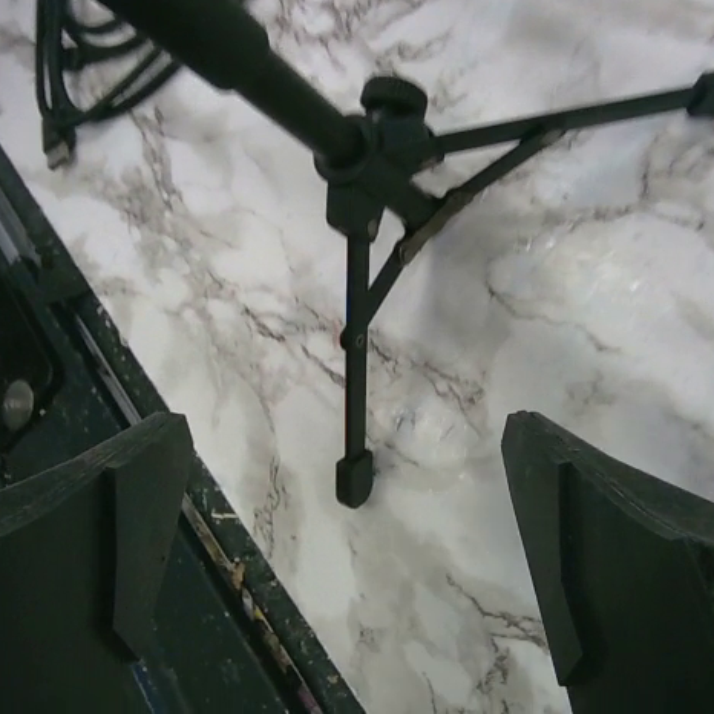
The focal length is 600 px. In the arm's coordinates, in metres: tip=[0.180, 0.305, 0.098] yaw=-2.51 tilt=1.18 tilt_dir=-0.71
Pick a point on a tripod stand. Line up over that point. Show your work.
Tripod stand: at (368, 153)
Going straight down, the gripper lands at: (467, 451)
Offset right in the image ≈ 0.002 m
Offset up in the image ≈ 0.082 m
Image right, in the arm's axes = (cos(yaw), sin(yaw)) = (cos(-2.51), sin(-2.51)) = (-0.807, -0.590)
Image up, in the arm's axes = (-sin(yaw), cos(yaw)) = (0.590, -0.807)
Move = offset right · image right + offset up · image up = 0.002 · (-0.807, -0.590) + 0.082 · (0.590, -0.807) = (0.047, -0.067) m
Goal = tip + move = (0.180, 0.305) + (0.047, -0.067) = (0.227, 0.238) m
Distance to move = √(0.047² + (-0.067)²) = 0.082 m
Lined up to begin with (within 0.02 m)? 0.082 ≥ 0.02, so no
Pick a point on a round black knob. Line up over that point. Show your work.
Round black knob: at (394, 94)
Going straight down, the gripper lands at: (467, 451)
Offset right in the image ≈ 0.007 m, after correcting for the viewing angle (in raw pixels, the point is left of the landing spot)
Offset up in the image ≈ 0.105 m
Image right, in the arm's axes = (cos(yaw), sin(yaw)) = (cos(-2.51), sin(-2.51)) = (-0.807, -0.590)
Image up, in the arm's axes = (-sin(yaw), cos(yaw)) = (0.590, -0.807)
Move = offset right · image right + offset up · image up = 0.007 · (-0.807, -0.590) + 0.105 · (0.590, -0.807) = (0.056, -0.089) m
Goal = tip + move = (0.180, 0.305) + (0.056, -0.089) = (0.236, 0.216) m
Distance to move = √(0.056² + (-0.089)²) = 0.105 m
Lined up to begin with (within 0.02 m)? 0.105 ≥ 0.02, so no
